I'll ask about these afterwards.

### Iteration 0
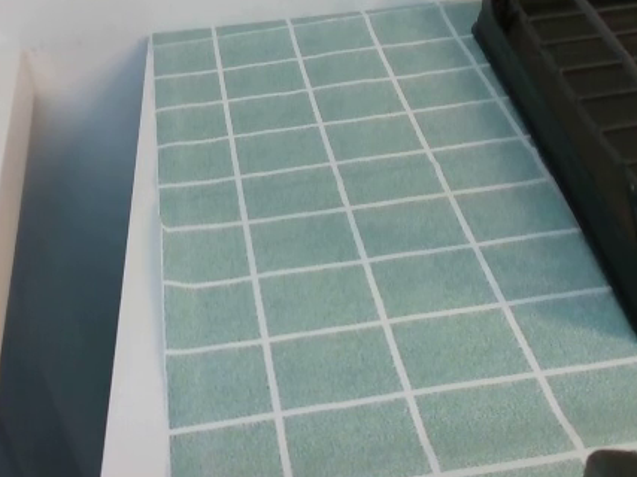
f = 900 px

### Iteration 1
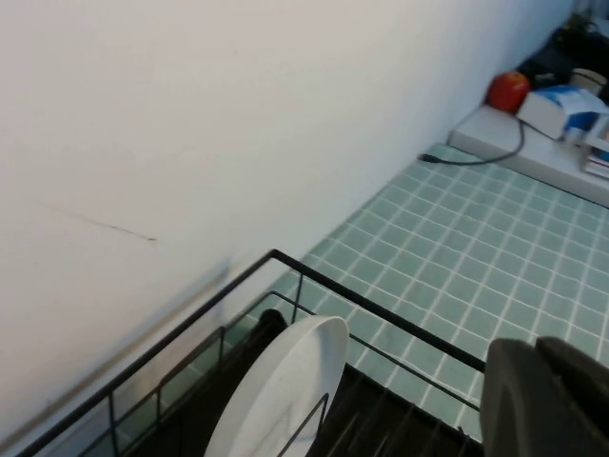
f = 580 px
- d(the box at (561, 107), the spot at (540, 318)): 0.548 metres
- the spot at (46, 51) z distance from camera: 0.285 metres
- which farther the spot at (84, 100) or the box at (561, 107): the box at (561, 107)

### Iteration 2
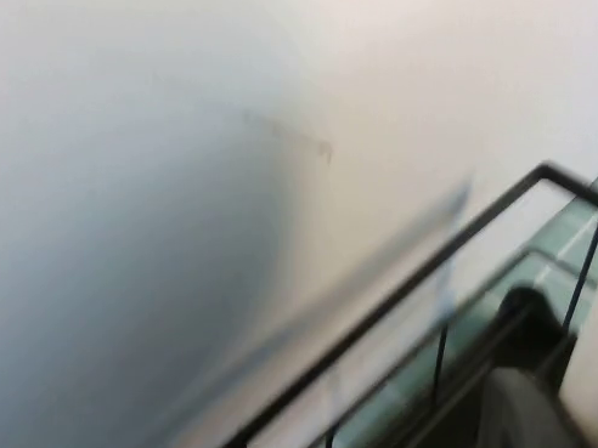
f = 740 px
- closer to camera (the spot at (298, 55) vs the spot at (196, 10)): the spot at (196, 10)
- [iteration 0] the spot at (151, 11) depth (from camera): 0.614 metres
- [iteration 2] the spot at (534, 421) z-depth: 0.095 metres
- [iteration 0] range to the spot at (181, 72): 0.586 metres
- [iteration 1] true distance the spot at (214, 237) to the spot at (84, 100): 0.210 metres
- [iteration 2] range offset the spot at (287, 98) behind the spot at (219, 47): 0.031 metres
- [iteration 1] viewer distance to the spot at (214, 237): 0.510 metres
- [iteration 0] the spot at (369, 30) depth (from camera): 0.619 metres
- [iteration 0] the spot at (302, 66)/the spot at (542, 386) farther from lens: the spot at (302, 66)
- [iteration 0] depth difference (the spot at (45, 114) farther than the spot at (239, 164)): 0.149 metres
